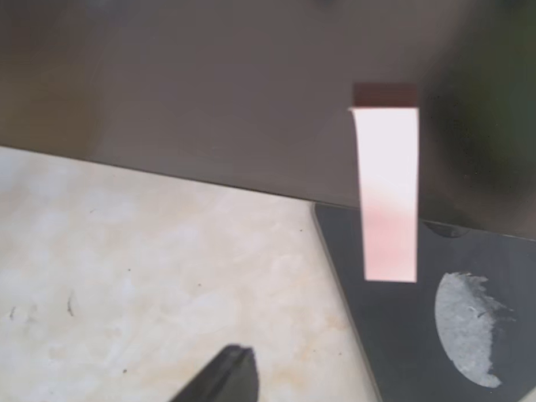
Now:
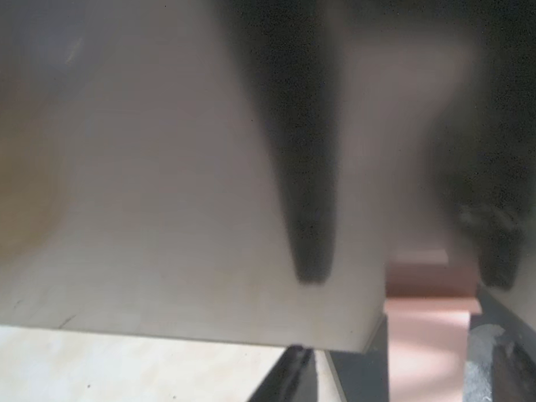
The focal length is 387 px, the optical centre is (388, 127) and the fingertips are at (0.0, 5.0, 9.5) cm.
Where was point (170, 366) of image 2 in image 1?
[195, 260]
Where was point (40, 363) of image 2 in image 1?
[90, 249]
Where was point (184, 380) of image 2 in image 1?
[207, 272]
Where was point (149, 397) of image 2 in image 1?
[178, 283]
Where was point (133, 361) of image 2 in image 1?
[166, 255]
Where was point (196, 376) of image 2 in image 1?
[216, 269]
